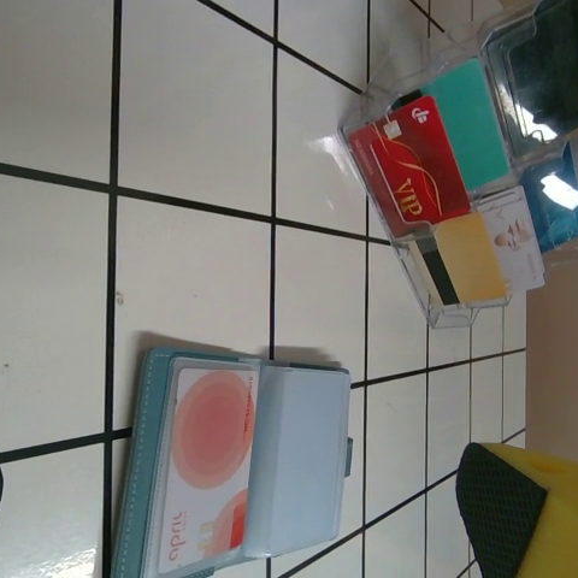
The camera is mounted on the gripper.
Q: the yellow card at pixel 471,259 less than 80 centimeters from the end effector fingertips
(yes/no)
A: yes
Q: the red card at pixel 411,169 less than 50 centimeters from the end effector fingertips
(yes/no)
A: yes
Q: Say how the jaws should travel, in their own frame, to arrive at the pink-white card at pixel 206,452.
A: left: 0.9 centimeters; down: 8.9 centimeters; forward: 9.2 centimeters
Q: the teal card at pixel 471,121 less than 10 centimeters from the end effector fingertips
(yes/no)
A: no
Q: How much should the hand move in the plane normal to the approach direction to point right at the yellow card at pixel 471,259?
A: right: 18.5 centimeters; down: 6.4 centimeters
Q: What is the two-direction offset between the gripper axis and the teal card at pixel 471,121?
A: right: 15.6 centimeters; up: 3.6 centimeters
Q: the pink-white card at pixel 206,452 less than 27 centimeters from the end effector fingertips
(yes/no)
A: yes
